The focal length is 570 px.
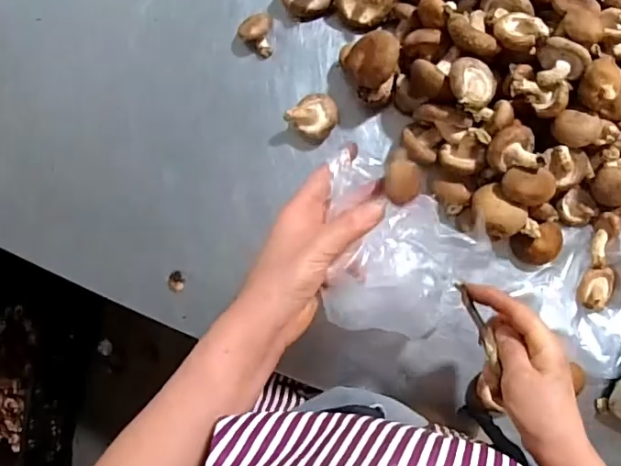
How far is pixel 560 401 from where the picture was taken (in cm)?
37.7

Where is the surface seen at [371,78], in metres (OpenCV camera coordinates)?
(0.056, -0.155, 0.546)

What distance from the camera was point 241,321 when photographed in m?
0.398

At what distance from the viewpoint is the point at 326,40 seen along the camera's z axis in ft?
2.042

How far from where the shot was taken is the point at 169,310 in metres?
0.630

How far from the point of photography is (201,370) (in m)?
0.386

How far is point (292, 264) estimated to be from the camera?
0.404 m

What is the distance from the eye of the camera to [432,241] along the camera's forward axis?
492mm

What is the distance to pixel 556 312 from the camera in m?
0.547

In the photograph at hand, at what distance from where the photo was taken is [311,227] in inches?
16.52

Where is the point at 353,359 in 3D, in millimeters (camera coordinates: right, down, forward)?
(49, 146, 640)

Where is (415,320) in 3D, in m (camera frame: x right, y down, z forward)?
(0.099, 0.082, 0.519)
